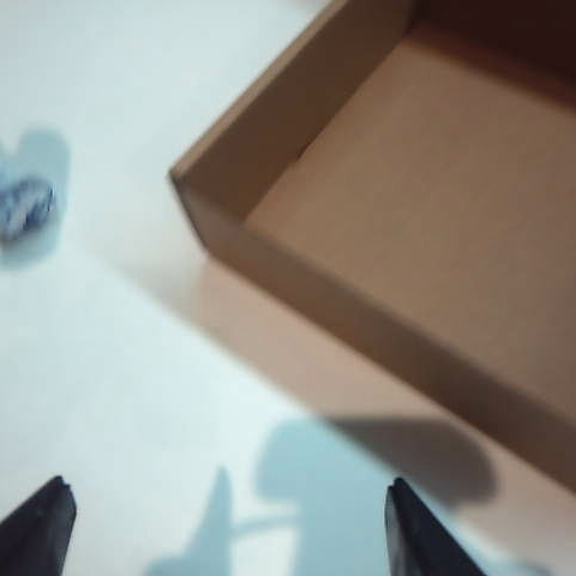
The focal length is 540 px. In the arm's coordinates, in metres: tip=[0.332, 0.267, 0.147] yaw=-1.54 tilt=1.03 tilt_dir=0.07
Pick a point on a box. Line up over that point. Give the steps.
Box: pixel (436, 177)
Spot straight below the gripper: (278, 535)
Offset right in the picture ≈ 0.071 m
Offset up in the picture ≈ 0.156 m
Picture right, in the arm's axes = (cos(yaw), sin(yaw)) = (cos(-1.54), sin(-1.54)) = (0.031, -1.000)
Picture up, in the arm's axes = (-sin(yaw), cos(yaw)) = (1.000, 0.031)
Move = offset right * picture right + offset up * picture up = 0.071 * (0.031, -1.000) + 0.156 * (1.000, 0.031) = (0.158, -0.066) m
Target = tip + move = (0.332, 0.267) + (0.158, -0.066) = (0.490, 0.201) m
Distance to move = sqrt(0.158^2 + (-0.066)^2) = 0.171 m
Lined up before moving (within 0.02 m)? 0.171 >= 0.02, so no
